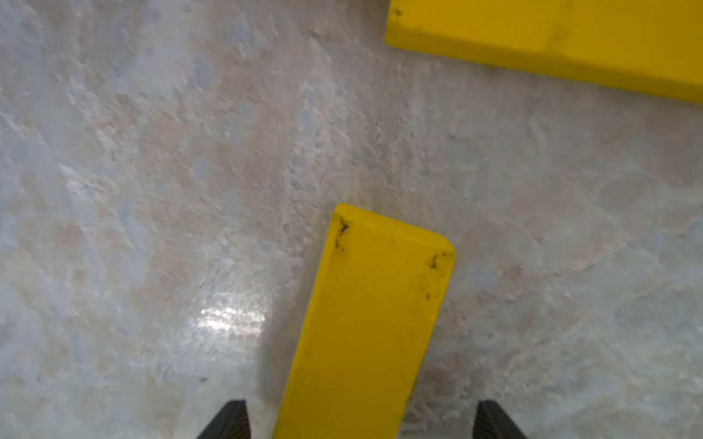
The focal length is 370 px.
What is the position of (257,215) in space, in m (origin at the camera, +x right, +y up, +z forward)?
(-0.025, 0.001, 0.099)

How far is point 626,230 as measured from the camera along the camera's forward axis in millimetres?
93

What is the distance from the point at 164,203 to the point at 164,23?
0.139ft

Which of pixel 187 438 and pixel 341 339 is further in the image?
pixel 187 438

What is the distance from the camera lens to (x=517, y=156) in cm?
9.2

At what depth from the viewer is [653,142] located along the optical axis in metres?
0.09

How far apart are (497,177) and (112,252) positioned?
0.11 m

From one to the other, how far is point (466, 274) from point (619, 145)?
0.05 meters

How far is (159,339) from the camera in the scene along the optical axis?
108 millimetres

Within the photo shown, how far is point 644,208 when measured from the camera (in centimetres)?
9.2

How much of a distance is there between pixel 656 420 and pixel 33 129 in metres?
0.19

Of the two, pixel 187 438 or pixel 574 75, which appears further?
pixel 187 438

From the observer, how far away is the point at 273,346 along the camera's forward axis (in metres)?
0.11

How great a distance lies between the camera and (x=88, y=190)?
10.1 centimetres

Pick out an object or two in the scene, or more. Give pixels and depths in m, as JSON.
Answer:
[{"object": "loose yellow bar", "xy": [362, 336], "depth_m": 0.087}]

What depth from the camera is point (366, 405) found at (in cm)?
9.0

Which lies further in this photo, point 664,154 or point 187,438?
point 187,438

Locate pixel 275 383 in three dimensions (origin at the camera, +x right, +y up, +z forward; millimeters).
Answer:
(-22, -44, 107)
